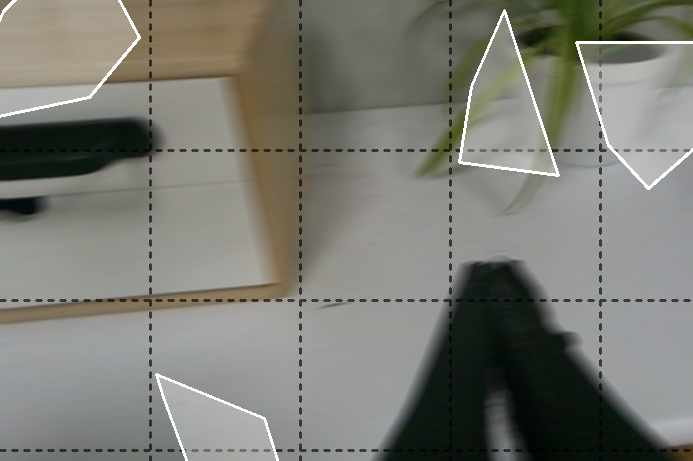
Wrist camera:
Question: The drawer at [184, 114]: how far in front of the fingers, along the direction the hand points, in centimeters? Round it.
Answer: 24 cm

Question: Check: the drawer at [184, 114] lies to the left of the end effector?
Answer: yes

